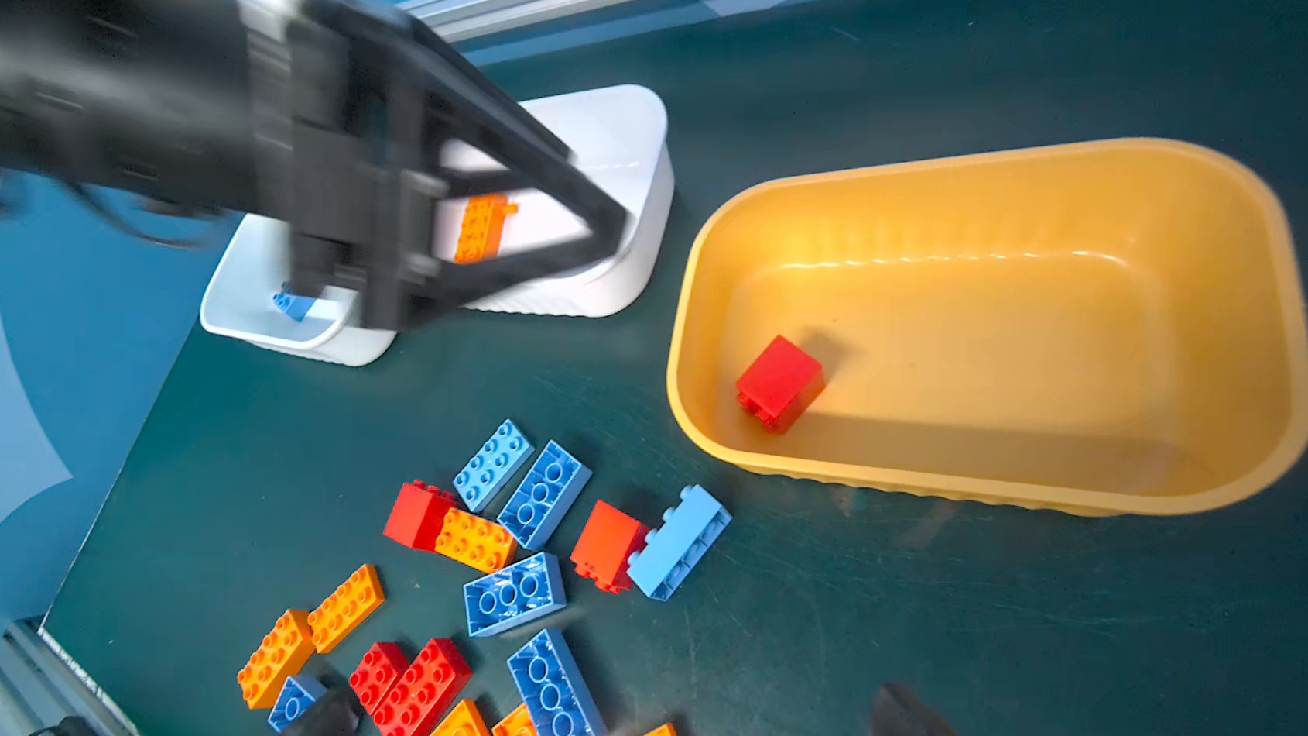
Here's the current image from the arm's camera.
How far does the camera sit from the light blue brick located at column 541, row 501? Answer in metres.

approx. 0.360 m

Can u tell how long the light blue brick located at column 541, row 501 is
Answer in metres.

approx. 0.067 m

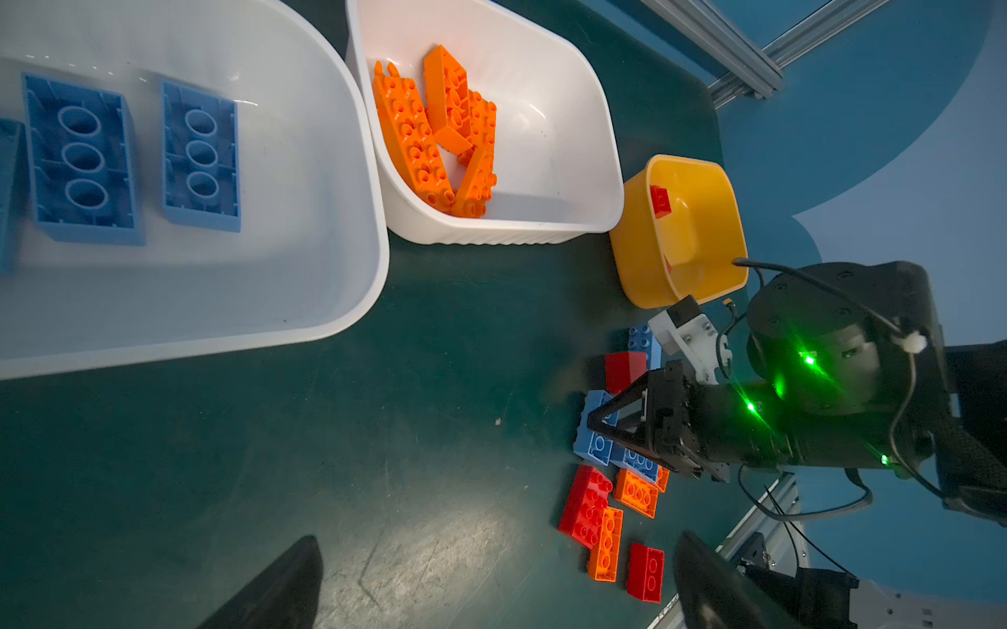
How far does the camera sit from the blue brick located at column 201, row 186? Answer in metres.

approx. 0.186 m

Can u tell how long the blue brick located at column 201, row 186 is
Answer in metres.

approx. 0.068 m

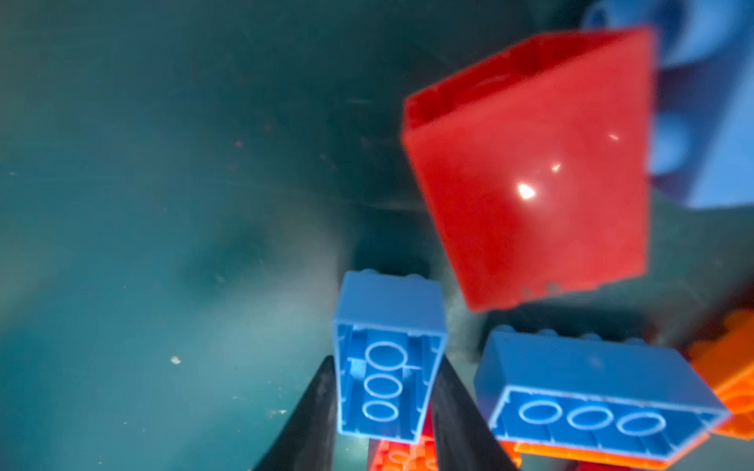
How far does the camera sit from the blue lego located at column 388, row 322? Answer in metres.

approx. 0.069 m

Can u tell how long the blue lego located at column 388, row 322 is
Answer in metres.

approx. 0.055 m

